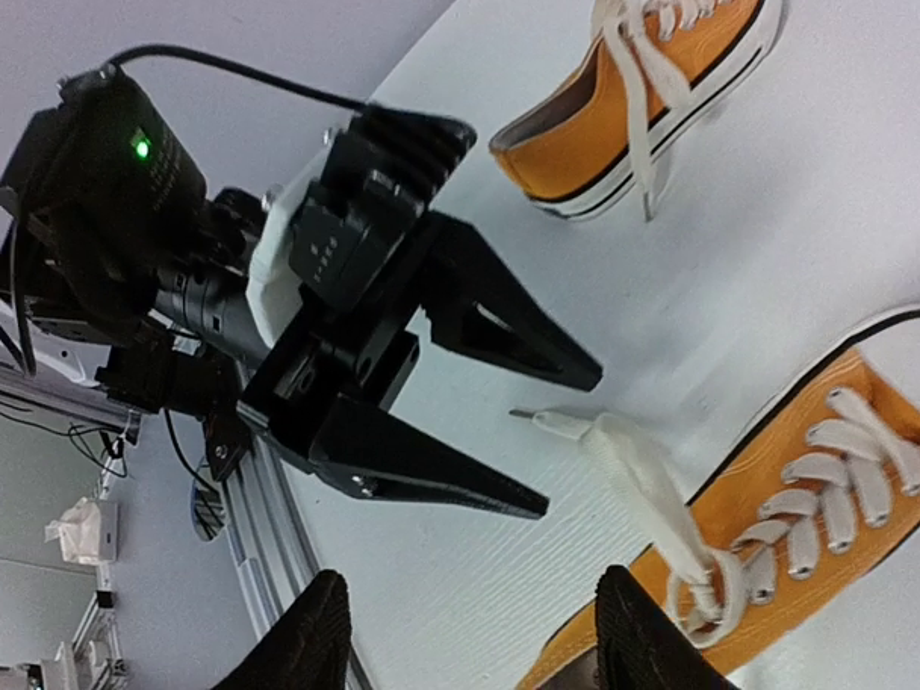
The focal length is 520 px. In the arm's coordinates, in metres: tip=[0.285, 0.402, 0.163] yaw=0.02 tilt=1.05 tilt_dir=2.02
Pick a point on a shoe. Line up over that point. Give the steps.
Shoe: at (668, 55)
Spot straight below the gripper: (661, 564)
Offset right in the picture ~ 0.056 m
Offset up in the picture ~ 0.265 m
Picture right, in the arm's axes = (cos(yaw), sin(yaw)) = (cos(0.02), sin(0.02)) = (1.000, 0.020)
Picture up, in the arm's axes = (-sin(yaw), cos(yaw)) = (-0.020, 1.000)
Move = offset right * picture right + offset up * picture up = 0.056 * (1.000, 0.020) + 0.265 * (-0.020, 1.000) = (0.051, 0.266) m
New position = tip + move = (0.285, 0.402) + (0.051, 0.266) = (0.336, 0.668) m
Distance to move = sqrt(0.051**2 + 0.266**2) = 0.271 m
Lined up to begin with (within 0.02 m)? 0.271 >= 0.02, so no
